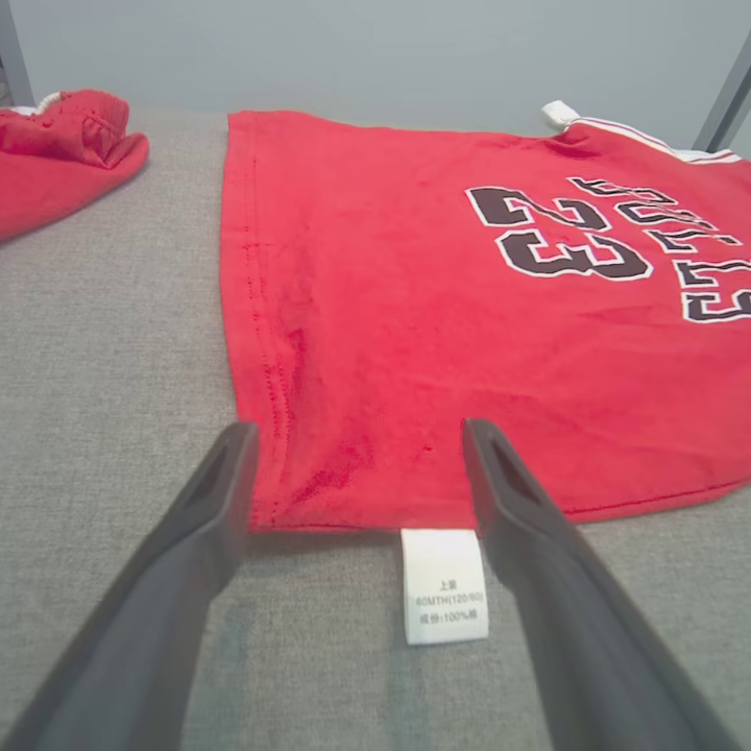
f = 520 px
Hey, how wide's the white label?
About 2.5 cm.
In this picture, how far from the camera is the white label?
About 15.3 cm.
